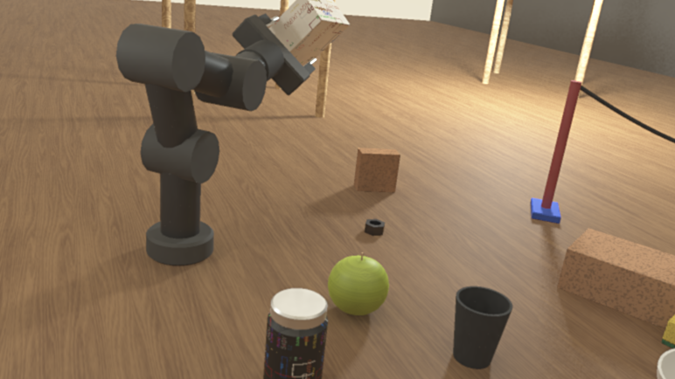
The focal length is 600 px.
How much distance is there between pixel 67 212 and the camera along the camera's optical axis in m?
0.979

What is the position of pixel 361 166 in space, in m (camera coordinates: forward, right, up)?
(1.187, 0.048, 0.046)

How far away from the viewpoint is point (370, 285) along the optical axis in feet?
2.431

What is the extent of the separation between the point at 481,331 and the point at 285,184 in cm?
61.8

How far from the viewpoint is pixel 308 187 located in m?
1.199

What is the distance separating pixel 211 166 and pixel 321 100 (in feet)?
3.027

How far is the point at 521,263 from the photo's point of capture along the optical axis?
3.183 ft

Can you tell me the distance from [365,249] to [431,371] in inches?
12.10

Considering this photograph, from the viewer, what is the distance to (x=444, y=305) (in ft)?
2.698

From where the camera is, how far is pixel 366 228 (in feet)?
3.334

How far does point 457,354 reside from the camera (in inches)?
27.59

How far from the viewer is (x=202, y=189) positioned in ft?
3.720

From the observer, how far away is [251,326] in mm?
731

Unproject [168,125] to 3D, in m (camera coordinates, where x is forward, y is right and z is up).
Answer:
(0.778, -0.220, 0.083)

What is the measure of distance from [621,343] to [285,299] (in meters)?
0.466

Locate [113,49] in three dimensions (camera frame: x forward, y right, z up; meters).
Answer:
(2.482, -0.929, 0.581)

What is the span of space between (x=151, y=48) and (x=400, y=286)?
18.20 inches
